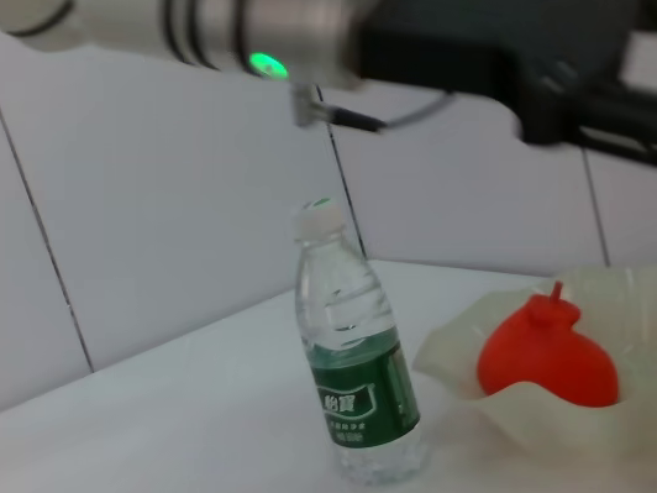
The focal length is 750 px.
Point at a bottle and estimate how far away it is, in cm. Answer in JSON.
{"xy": [357, 365], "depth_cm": 44.9}
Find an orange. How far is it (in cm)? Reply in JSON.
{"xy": [546, 357], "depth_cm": 46.9}
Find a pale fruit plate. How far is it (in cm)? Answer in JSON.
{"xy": [521, 426], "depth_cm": 42.9}
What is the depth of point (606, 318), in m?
0.56
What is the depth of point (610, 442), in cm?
40.4
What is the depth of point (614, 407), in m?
0.38
